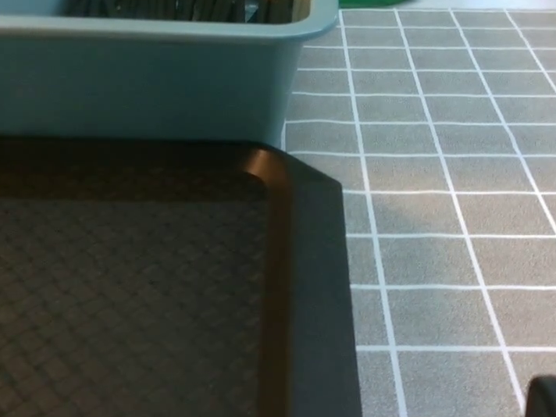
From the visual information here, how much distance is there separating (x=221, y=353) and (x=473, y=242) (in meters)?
0.15

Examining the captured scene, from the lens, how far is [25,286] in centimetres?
33.0

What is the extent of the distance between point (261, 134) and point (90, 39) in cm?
10.8

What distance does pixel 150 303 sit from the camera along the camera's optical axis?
0.32m

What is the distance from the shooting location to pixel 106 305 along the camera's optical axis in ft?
1.05

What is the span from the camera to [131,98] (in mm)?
397

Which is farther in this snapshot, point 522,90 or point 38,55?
point 522,90

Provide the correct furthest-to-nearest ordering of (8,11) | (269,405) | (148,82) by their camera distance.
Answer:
(8,11)
(148,82)
(269,405)

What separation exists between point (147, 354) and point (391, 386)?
0.334ft

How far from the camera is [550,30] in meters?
0.59

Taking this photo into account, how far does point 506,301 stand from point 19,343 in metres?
0.22

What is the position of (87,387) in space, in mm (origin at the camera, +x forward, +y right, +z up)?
(283, -75, -71)

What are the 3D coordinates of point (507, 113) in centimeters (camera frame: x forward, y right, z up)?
(47.2, 15.5, 6.4)

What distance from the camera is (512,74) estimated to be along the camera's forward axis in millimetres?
522

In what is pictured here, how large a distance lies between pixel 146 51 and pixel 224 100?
0.163 feet

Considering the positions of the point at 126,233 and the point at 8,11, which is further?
the point at 8,11

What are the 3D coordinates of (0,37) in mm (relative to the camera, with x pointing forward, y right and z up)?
(366, -137, 84)

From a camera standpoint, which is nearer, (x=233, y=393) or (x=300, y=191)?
(x=233, y=393)

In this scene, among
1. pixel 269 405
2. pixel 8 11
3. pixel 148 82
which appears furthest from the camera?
pixel 8 11

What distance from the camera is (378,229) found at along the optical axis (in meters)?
0.37

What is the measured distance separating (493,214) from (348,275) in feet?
0.41

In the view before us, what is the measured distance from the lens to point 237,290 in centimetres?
32.8

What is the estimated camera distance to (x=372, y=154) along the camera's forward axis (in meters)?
0.43
